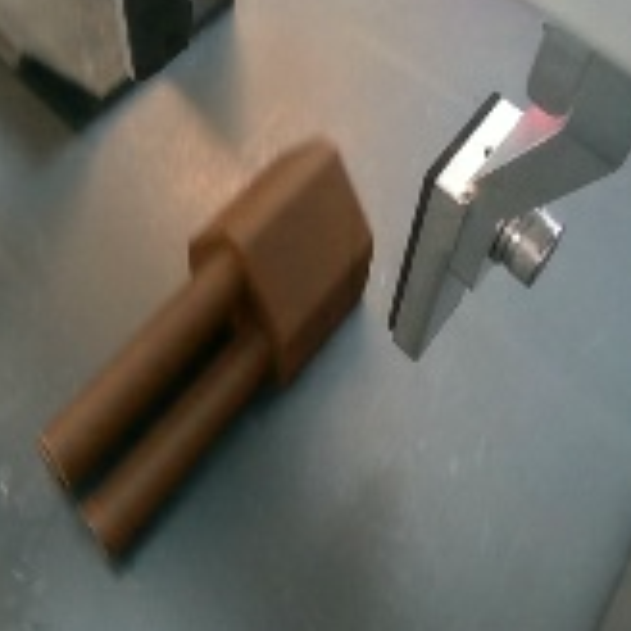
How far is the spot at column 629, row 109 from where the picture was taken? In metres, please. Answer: Roughly 0.088 m from the viewpoint.
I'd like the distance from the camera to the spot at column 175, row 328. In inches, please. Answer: Its depth is about 5.9 in.
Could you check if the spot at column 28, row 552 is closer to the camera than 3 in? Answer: no
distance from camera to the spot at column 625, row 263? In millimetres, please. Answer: The depth is 214 mm.
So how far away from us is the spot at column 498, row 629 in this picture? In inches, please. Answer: Close to 6.2 in.
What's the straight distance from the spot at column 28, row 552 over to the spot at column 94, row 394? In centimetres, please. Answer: Around 4.2 cm.
